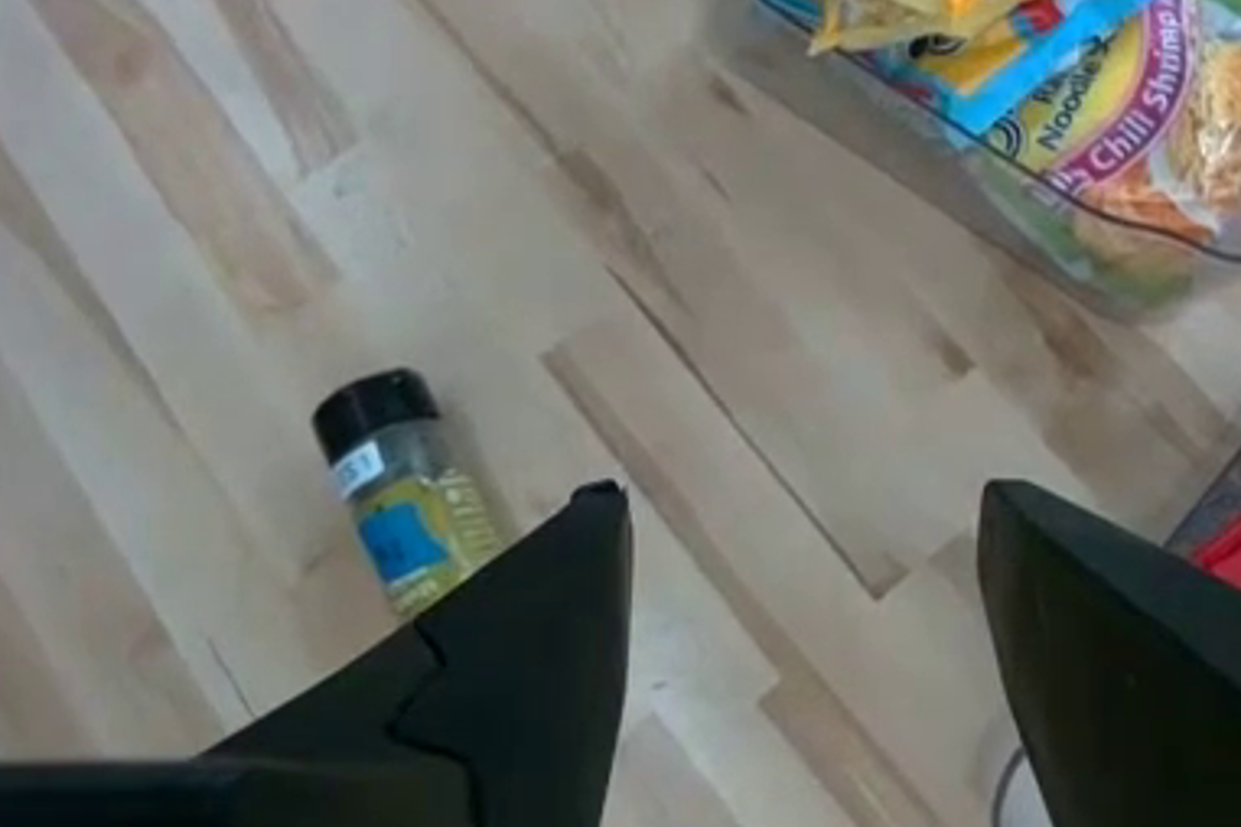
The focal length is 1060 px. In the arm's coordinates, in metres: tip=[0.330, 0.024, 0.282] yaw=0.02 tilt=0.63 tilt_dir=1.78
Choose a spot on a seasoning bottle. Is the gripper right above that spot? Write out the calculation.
Seasoning bottle: at (425, 525)
Going straight down, the gripper lands at: (863, 620)
Offset right in the picture ≈ -0.148 m
Offset up in the picture ≈ 0.030 m
Picture right, in the arm's axes = (cos(yaw), sin(yaw)) = (cos(0.02), sin(0.02)) = (1.000, 0.020)
Picture up, in the arm's axes = (-sin(yaw), cos(yaw)) = (-0.020, 1.000)
Move = offset right × picture right + offset up × picture up = -0.148 × (1.000, 0.020) + 0.030 × (-0.020, 1.000) = (-0.149, 0.027) m
Target = tip + move = (0.330, 0.024) + (-0.149, 0.027) = (0.181, 0.051) m
Length of the move = √((-0.149)² + 0.027²) = 0.151 m
Lined up (within 0.02 m)? 0.151 ≥ 0.02, so no
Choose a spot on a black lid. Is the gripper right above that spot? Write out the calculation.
Black lid: at (389, 398)
Going straight down, the gripper lands at: (863, 620)
Offset right in the picture ≈ -0.167 m
Offset up in the picture ≈ 0.075 m
Picture right, in the arm's axes = (cos(yaw), sin(yaw)) = (cos(0.02), sin(0.02)) = (1.000, 0.020)
Picture up, in the arm's axes = (-sin(yaw), cos(yaw)) = (-0.020, 1.000)
Move = offset right × picture right + offset up × picture up = -0.167 × (1.000, 0.020) + 0.075 × (-0.020, 1.000) = (-0.169, 0.072) m
Target = tip + move = (0.330, 0.024) + (-0.169, 0.072) = (0.161, 0.096) m
Length of the move = √((-0.169)² + 0.072²) = 0.184 m
Lined up (within 0.02 m)? 0.184 ≥ 0.02, so no
